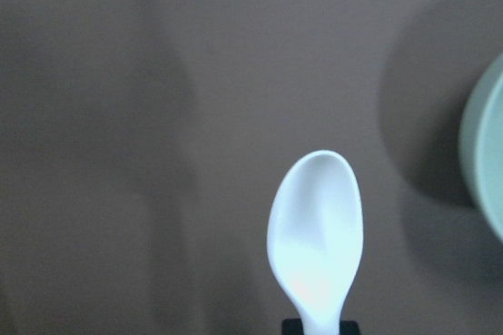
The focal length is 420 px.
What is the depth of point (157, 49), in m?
0.23
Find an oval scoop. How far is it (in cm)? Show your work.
Pixel: (315, 221)
Edges: (267, 242), (362, 242)
Size in pixels = 362 - 267 = 95 px
True size ~ 3.5 cm
Distance from the camera = focal length * true size / size in pixels = 420 * 3.5 / 95 = 15.5 cm
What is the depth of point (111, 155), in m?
0.24
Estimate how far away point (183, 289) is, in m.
0.25
